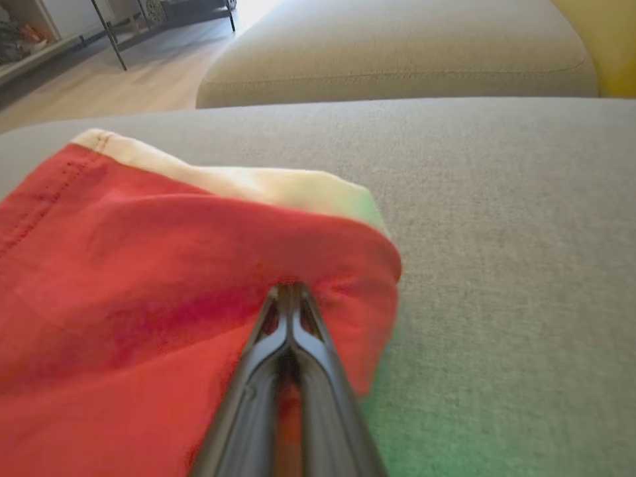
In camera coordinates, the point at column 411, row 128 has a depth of 9.3 inches.
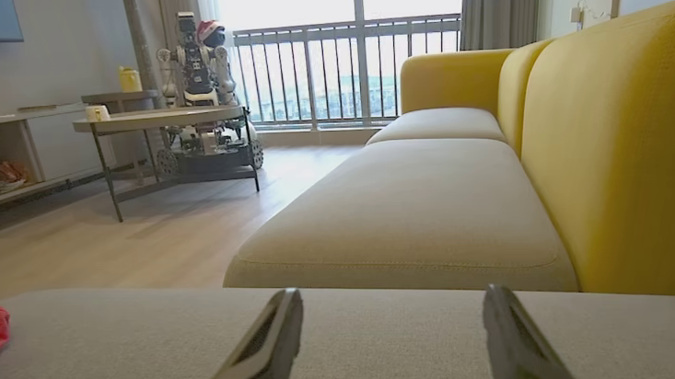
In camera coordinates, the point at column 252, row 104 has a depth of 177.9 inches.
